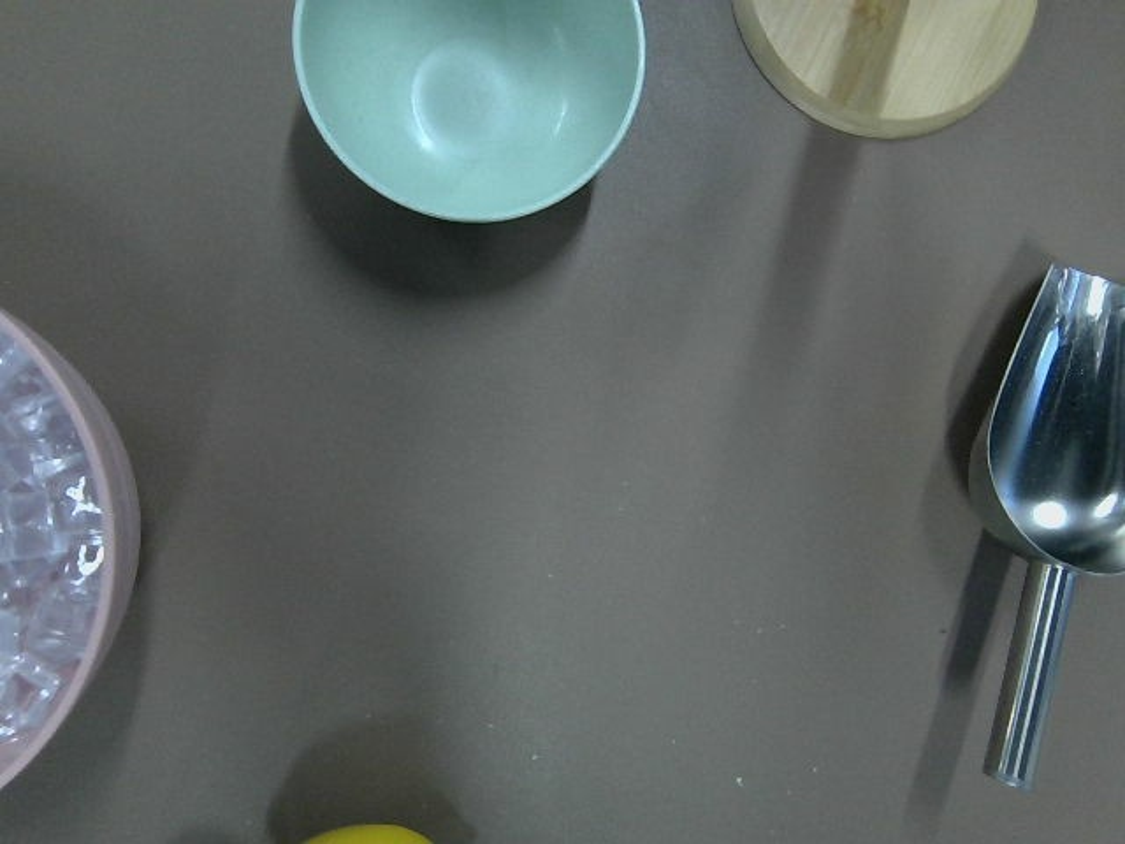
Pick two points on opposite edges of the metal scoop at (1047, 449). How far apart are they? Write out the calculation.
True size ≈ 19.2 cm
Edge pixels: (1047, 271), (1047, 705)
Apparent size = 705 - 271 = 434 px
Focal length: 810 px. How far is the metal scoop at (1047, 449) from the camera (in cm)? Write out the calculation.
Distance from the camera = focal length × true size / apparent size = 810 × 19.2 / 434 = 35.8 cm
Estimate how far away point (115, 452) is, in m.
0.285
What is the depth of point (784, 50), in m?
0.369
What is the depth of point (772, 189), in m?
0.381
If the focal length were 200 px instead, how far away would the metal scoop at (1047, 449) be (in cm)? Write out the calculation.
Distance from the camera = focal length × true size / apparent size = 200 × 19.2 / 434 = 8.8 cm
